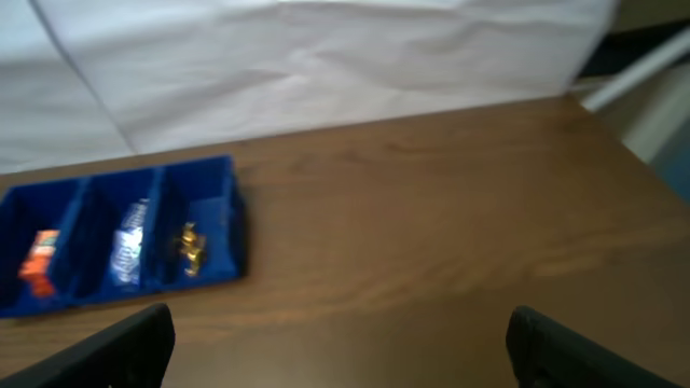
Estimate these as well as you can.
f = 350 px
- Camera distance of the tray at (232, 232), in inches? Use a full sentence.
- The tray at (232, 232) has a depth from the camera of 17.1 in.
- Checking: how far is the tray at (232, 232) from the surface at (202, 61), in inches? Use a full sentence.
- Going straight from the tray at (232, 232) to the surface at (202, 61) covers 10.3 in.
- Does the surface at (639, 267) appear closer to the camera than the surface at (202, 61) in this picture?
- yes
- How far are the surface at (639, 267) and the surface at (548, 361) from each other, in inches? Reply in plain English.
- Straight-line distance, the surface at (639, 267) to the surface at (548, 361): 19.3 in.
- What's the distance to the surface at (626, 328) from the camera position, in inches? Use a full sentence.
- Looking through the camera, the surface at (626, 328) is about 15.5 in away.
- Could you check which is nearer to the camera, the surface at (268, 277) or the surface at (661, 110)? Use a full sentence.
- Between the surface at (268, 277) and the surface at (661, 110), the one closer to the camera is the surface at (268, 277).
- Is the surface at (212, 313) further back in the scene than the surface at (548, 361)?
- yes
